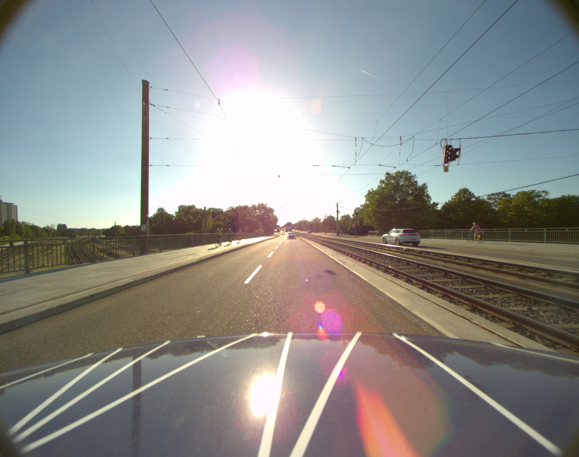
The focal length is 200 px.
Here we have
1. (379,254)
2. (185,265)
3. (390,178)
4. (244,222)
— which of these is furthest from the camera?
(244,222)

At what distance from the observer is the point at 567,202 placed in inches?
2025

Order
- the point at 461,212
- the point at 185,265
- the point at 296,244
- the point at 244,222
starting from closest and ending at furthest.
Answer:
1. the point at 185,265
2. the point at 296,244
3. the point at 461,212
4. the point at 244,222

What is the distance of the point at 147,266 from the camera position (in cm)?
913

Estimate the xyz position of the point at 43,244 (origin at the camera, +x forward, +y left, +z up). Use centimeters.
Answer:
(772, 941, -53)

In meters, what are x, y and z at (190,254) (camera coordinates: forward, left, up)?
(13.49, 6.64, -1.60)

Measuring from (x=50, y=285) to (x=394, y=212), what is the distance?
45502 millimetres

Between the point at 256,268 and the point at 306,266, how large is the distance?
2.18 meters

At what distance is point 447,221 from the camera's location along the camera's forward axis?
50169mm

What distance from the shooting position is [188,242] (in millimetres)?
18412

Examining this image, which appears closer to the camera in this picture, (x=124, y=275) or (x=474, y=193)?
(x=124, y=275)

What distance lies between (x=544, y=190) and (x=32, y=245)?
10447cm

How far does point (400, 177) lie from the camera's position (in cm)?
4458

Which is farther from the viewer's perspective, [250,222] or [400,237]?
[250,222]

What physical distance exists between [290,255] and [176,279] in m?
7.20

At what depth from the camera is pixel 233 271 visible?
8.48 meters

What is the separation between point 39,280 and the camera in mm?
6685

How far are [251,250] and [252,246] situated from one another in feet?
13.8

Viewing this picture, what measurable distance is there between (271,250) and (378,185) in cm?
3902

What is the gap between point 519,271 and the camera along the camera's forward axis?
6934mm

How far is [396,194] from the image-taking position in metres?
47.7

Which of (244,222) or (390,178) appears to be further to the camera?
(244,222)

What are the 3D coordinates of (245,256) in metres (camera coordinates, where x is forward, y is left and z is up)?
(13.40, 2.97, -1.71)
